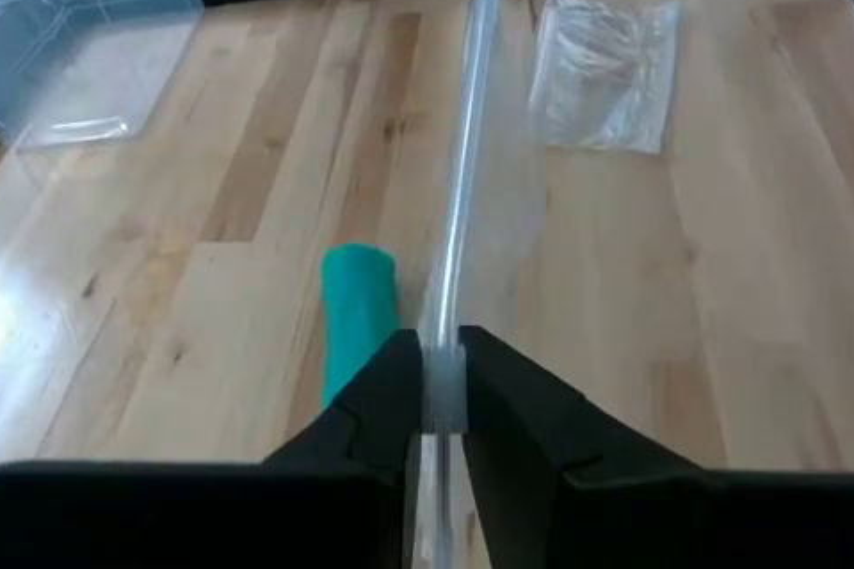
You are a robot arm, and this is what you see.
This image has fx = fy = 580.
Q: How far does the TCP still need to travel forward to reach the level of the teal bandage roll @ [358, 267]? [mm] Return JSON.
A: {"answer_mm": 198}
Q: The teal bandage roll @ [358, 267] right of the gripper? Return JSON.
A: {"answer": false}
